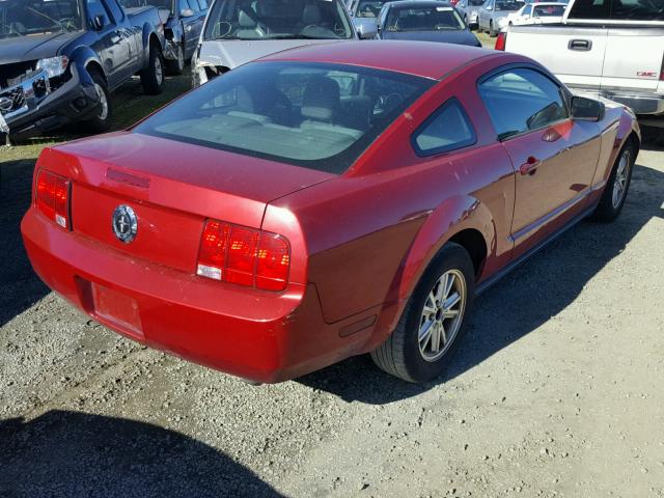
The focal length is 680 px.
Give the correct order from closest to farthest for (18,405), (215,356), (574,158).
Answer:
1. (215,356)
2. (18,405)
3. (574,158)

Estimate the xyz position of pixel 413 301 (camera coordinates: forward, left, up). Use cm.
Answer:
(303, -36, -23)

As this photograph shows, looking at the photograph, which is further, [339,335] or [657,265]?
[657,265]

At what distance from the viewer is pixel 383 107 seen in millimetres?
3172

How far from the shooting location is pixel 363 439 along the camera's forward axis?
2.95 meters

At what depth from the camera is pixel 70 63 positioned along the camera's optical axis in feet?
24.7

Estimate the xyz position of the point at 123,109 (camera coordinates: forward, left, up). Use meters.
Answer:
(9.95, 3.03, 2.03)

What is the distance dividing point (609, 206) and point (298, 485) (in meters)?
3.84

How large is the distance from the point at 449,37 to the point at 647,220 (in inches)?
229

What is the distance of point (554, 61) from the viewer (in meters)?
7.68

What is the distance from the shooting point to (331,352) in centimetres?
268

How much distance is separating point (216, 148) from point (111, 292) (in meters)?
0.74

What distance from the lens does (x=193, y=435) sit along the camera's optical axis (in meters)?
2.94

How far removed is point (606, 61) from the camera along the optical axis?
7359mm

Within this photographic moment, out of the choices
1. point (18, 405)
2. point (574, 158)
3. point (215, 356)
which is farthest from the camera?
point (574, 158)

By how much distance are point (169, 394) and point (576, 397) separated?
1931mm

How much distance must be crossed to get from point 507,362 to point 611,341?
0.68 meters

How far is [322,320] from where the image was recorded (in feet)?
8.38

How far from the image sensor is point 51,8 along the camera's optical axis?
332 inches

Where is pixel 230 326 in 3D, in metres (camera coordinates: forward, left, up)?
(2.48, 0.37, -0.28)

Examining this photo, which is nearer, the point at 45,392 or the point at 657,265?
the point at 45,392

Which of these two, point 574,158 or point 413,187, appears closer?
point 413,187

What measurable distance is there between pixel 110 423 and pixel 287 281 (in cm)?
119
